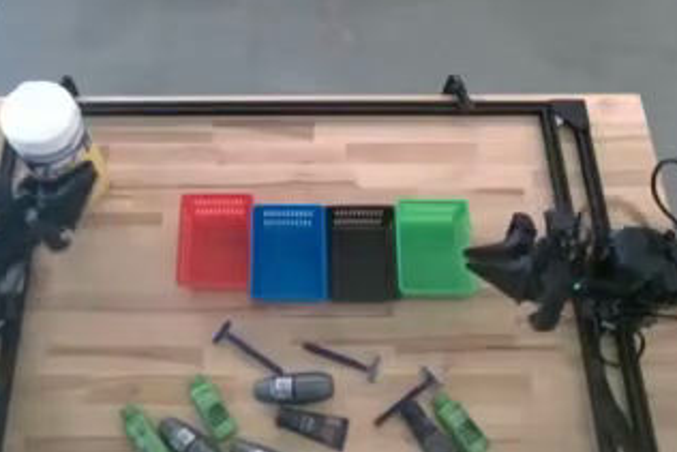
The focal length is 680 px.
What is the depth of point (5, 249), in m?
0.839
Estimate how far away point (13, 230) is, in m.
0.840
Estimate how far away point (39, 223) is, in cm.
78.1
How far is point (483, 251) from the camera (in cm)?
87.7
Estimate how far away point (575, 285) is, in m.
0.842
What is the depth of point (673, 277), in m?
0.841
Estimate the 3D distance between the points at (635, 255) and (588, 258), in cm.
8.0
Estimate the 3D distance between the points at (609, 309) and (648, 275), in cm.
15.4
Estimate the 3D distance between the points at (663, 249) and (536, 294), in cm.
14.7
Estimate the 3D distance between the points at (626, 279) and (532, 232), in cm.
13.7
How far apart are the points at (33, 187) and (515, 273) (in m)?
0.649
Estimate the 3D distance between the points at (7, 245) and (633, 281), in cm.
75.0
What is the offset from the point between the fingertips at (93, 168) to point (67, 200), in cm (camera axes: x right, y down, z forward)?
-2.1, 4.2, -3.8
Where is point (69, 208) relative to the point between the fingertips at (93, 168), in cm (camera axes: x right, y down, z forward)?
-2.0, 5.2, -3.4
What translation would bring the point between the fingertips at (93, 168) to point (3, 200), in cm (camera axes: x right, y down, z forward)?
-9.4, 4.2, -5.5
